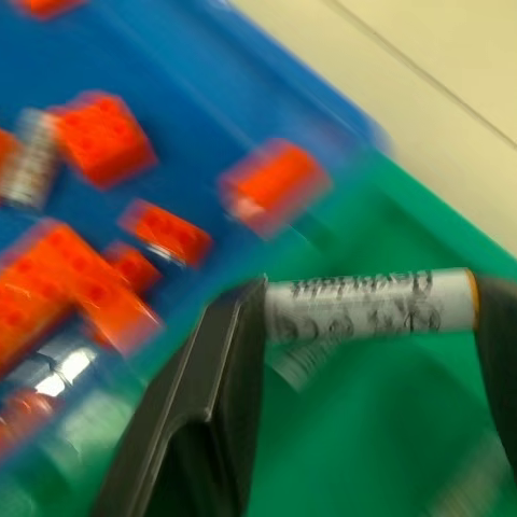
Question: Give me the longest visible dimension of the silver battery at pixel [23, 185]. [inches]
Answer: 1.8 in

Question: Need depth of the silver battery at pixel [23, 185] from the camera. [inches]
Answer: 7.4 in

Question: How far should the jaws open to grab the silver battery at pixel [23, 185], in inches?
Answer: 0.7 in

